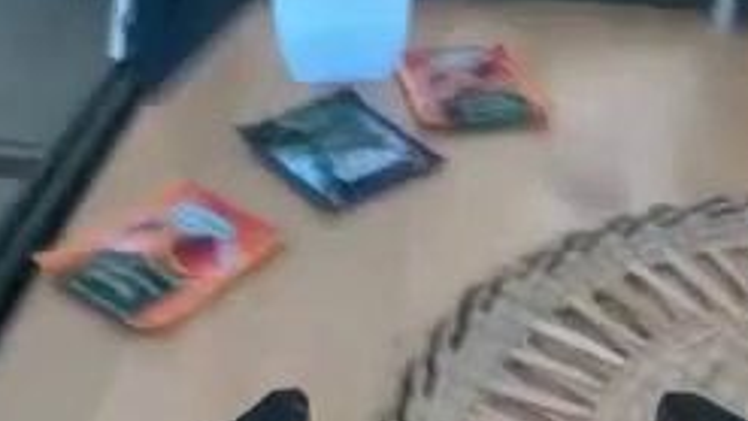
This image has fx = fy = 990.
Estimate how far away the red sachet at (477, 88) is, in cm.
49.5
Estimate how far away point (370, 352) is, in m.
0.341
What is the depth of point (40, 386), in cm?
32.5
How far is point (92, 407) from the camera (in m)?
0.318
